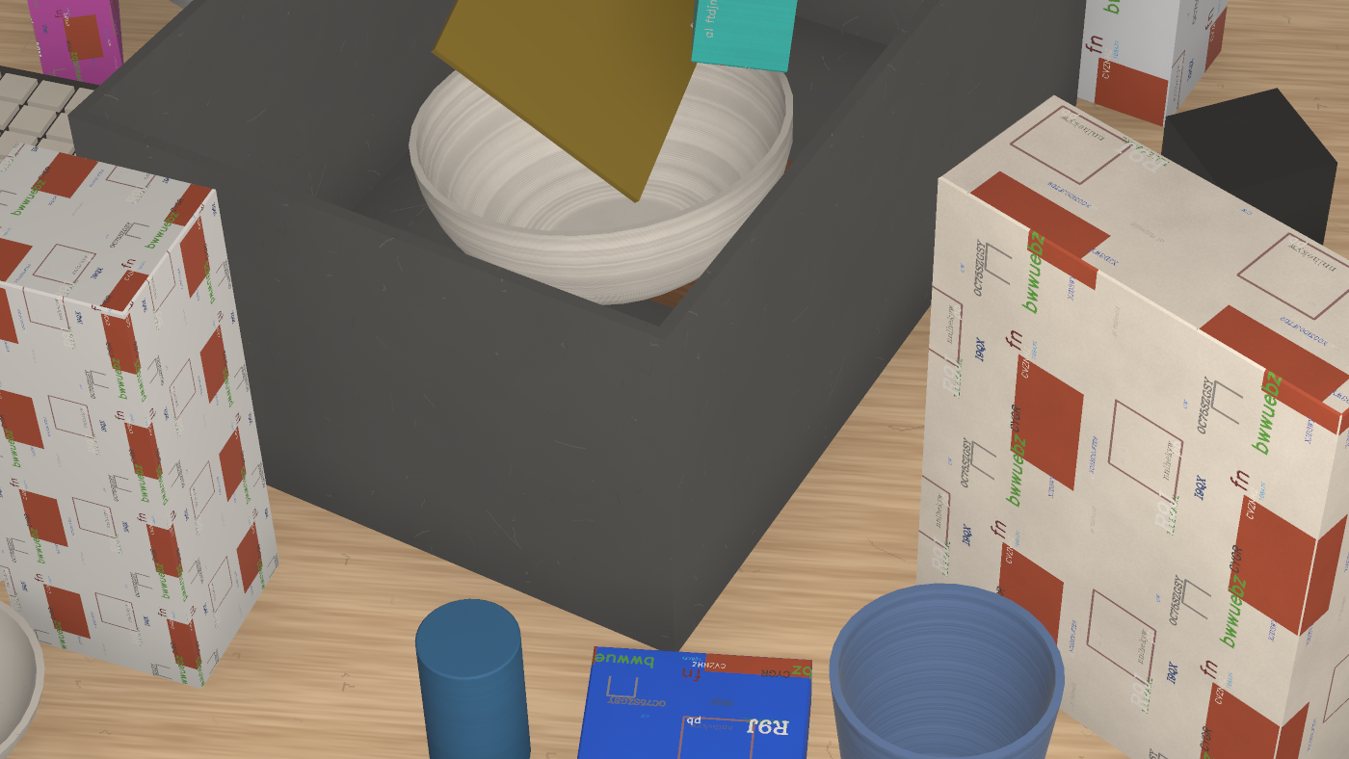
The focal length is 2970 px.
- Distance of the cylinder at 473,682 from the lens in centimeters? Digits only.
= 105.8
- depth from camera for pixel 79,667
I need it in centimeters. Digits only.
= 115.1
- I'd like the distance from the camera to the tile at 581,73. I need it in centimeters. Digits only.
= 120.1
- Need depth of the box at 124,418 from the camera. I need it in centimeters. Digits only.
= 104.1
- which one is more distant pixel 392,364 or pixel 1334,510
= pixel 392,364
